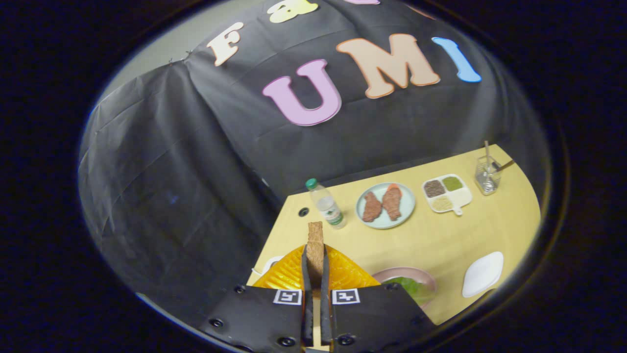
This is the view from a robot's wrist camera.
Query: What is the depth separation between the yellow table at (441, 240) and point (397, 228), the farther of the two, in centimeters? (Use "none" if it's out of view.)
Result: The range offset of point (397, 228) beyond the yellow table at (441, 240) is 11.0 cm.
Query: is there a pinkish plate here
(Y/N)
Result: Y
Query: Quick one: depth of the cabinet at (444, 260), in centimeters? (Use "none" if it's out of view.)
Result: none
